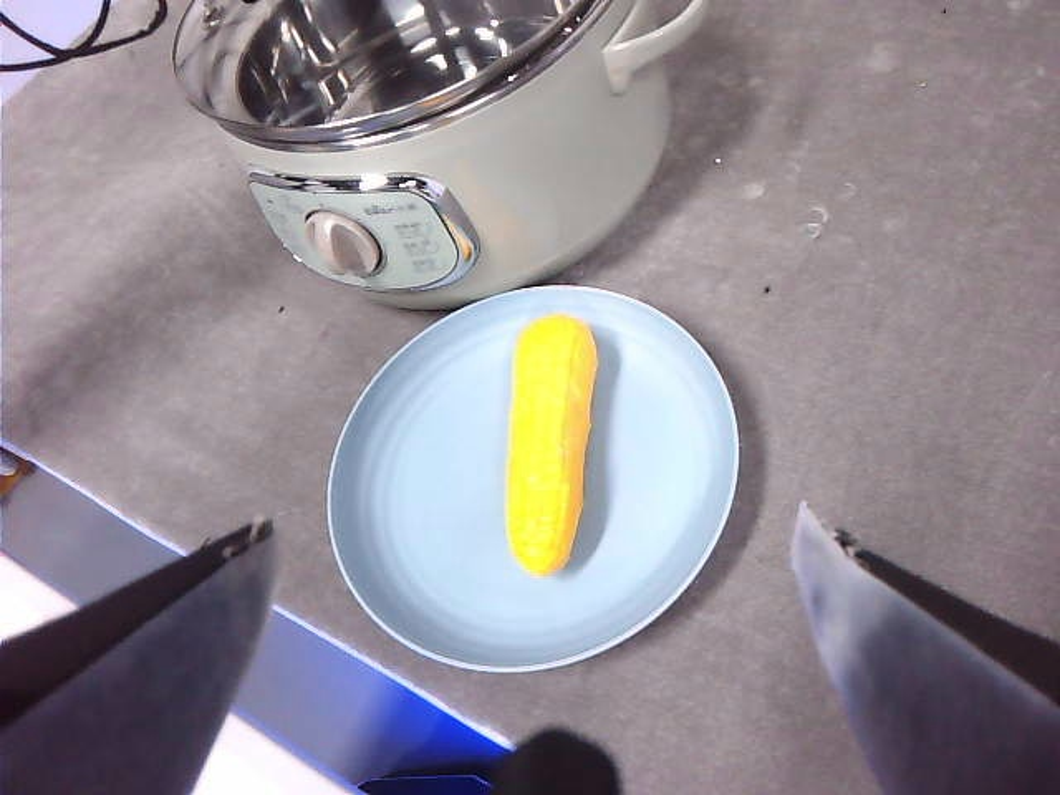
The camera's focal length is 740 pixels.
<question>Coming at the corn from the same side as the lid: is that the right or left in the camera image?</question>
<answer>left</answer>
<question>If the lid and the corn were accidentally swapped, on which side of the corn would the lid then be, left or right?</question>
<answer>right</answer>
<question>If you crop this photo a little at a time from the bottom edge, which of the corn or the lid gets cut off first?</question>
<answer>the corn</answer>
